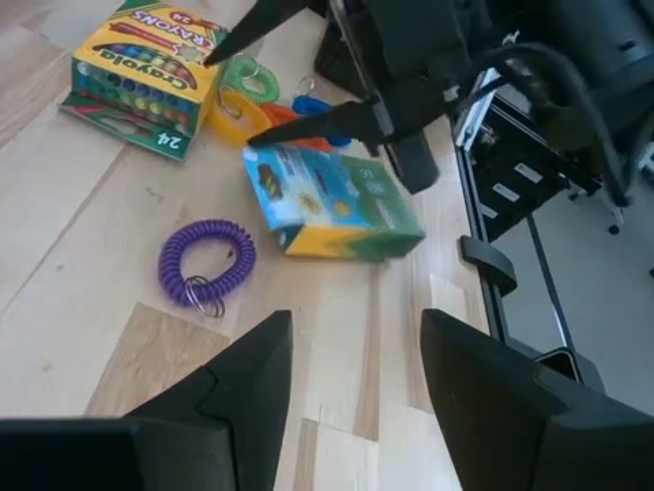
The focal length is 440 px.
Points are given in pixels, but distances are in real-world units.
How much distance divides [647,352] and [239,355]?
116.81 inches

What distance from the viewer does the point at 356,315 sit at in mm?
265

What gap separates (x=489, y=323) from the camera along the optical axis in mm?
329

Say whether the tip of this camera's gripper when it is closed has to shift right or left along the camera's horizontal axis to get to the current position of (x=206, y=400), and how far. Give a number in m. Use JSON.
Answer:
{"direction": "left", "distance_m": 0.026}

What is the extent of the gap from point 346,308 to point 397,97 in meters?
0.122

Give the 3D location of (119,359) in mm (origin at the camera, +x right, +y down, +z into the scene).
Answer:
(-86, 47, 180)

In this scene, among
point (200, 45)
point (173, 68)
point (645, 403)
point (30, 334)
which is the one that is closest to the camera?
point (30, 334)

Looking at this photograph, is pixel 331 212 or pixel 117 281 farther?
pixel 331 212

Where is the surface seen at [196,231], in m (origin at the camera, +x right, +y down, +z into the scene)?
(-0.069, -0.008, 0.234)

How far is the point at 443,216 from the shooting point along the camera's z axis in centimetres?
38.9

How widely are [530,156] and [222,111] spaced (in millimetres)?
477

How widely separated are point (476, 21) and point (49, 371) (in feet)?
0.813

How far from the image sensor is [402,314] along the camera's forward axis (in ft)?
0.939

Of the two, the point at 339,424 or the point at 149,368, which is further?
the point at 339,424

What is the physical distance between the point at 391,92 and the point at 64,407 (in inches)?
8.18

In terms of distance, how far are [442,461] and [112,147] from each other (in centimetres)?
24.9

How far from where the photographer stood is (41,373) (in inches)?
6.41

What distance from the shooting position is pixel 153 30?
0.892ft

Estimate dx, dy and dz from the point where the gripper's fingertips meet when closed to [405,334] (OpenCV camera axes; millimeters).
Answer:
(40, 36, 167)

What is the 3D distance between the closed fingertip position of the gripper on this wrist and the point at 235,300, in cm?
13.1

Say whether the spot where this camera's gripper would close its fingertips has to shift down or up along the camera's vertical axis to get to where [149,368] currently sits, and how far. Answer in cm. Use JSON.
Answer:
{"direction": "down", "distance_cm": 3.2}

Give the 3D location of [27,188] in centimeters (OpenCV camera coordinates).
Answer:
(-14.0, -2.6, 20.4)

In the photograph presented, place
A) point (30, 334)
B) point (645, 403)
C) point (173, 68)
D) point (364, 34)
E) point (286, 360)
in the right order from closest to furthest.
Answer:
point (286, 360), point (30, 334), point (364, 34), point (173, 68), point (645, 403)

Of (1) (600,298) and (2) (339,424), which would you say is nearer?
(2) (339,424)

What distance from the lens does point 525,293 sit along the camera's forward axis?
2.132m

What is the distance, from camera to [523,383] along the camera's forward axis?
67 mm

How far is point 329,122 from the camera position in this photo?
0.255 meters
